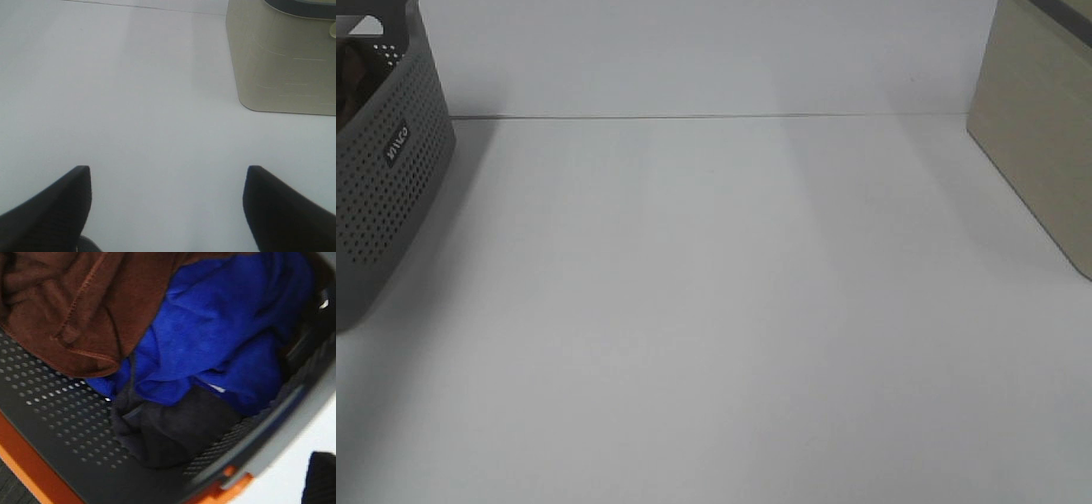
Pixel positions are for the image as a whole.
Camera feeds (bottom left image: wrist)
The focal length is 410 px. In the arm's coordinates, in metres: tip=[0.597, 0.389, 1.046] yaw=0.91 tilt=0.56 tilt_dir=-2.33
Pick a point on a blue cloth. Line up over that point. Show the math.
Blue cloth: pixel (225, 335)
Going straight down, the gripper lands at: (313, 329)
Gap right in the image ≈ -0.054 m
Gap up in the image ≈ -0.002 m
Image right, in the arm's axes = (cos(yaw), sin(yaw)) = (cos(0.91), sin(0.91)) = (0.614, 0.790)
Image up, in the arm's axes = (-sin(yaw), cos(yaw)) = (-0.790, 0.614)
Move = gap right * image right + gap up * image up = -0.054 * (0.614, 0.790) + (-0.002) * (-0.790, 0.614) = (-0.032, -0.044) m
New position = tip + move = (0.597, 0.389) + (-0.032, -0.044) = (0.565, 0.345) m
Length of the move = sqrt((-0.032)^2 + (-0.044)^2) = 0.054 m
Lined up before the move (within 0.02 m)? 0.054 >= 0.02, so no
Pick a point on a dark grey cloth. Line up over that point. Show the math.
Dark grey cloth: pixel (176, 430)
Going straight down, the gripper lands at: (313, 329)
Gap right in the image ≈ -0.095 m
Gap up in the image ≈ -0.096 m
Image right, in the arm's axes = (cos(yaw), sin(yaw)) = (cos(0.91), sin(0.91)) = (0.614, 0.790)
Image up, in the arm's axes = (-sin(yaw), cos(yaw)) = (-0.790, 0.614)
Move = gap right * image right + gap up * image up = -0.095 * (0.614, 0.790) + (-0.096) * (-0.790, 0.614) = (0.018, -0.134) m
New position = tip + move = (0.597, 0.389) + (0.018, -0.134) = (0.615, 0.255) m
Length of the move = sqrt(0.018^2 + (-0.134)^2) = 0.135 m
Lined up before the move (within 0.02 m)? 0.135 >= 0.02, so no
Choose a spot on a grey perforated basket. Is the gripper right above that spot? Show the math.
Grey perforated basket: pixel (27, 401)
Going straight down, the gripper lands at: (313, 329)
Gap right in the image ≈ -0.219 m
Gap up in the image ≈ -0.077 m
Image right, in the arm's axes = (cos(yaw), sin(yaw)) = (cos(0.91), sin(0.91)) = (0.614, 0.790)
Image up, in the arm's axes = (-sin(yaw), cos(yaw)) = (-0.790, 0.614)
Move = gap right * image right + gap up * image up = -0.219 * (0.614, 0.790) + (-0.077) * (-0.790, 0.614) = (-0.074, -0.220) m
New position = tip + move = (0.597, 0.389) + (-0.074, -0.220) = (0.523, 0.169) m
Length of the move = sqrt((-0.074)^2 + (-0.220)^2) = 0.232 m
Lined up (within 0.02 m)? 0.232 >= 0.02, so no
